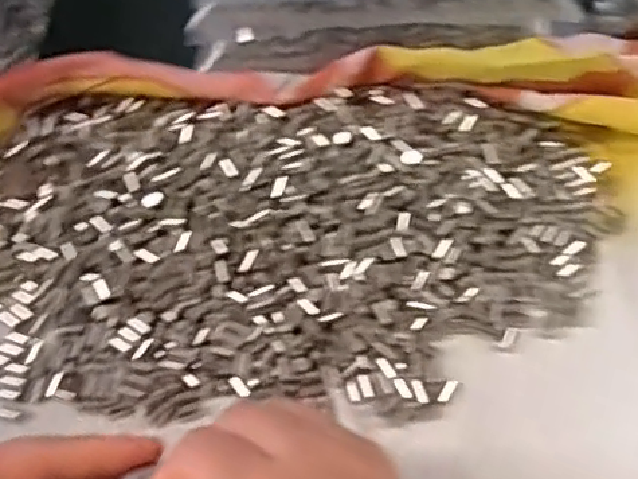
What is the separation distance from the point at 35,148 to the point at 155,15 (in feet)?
0.639

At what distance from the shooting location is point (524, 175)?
402 mm

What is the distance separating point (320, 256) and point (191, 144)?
84mm

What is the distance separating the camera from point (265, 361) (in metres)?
0.353

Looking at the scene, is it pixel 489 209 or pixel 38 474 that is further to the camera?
pixel 489 209

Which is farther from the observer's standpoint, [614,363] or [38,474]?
[614,363]

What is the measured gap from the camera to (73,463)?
27.5cm

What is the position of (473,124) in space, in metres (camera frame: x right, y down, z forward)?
(0.078, -0.059, 0.408)

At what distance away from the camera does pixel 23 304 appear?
1.215 feet

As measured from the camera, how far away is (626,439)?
13.32 inches

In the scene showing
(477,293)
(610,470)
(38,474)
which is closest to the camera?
(38,474)

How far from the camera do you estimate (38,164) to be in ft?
1.302

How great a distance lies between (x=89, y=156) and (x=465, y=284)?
0.193 meters

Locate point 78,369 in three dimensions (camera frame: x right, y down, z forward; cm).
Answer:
(-10.8, 5.7, 35.5)

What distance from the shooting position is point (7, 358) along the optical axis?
35.7 cm

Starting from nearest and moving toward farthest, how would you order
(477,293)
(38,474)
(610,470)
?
(38,474)
(610,470)
(477,293)

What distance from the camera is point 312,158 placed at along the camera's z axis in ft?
1.264

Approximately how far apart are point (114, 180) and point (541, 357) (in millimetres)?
215

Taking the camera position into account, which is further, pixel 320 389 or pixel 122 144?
pixel 122 144

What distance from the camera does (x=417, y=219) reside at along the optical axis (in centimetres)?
38.0

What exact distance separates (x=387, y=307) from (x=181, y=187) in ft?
0.365

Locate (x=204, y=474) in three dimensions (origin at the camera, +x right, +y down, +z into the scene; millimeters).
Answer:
(-34, 68, 235)
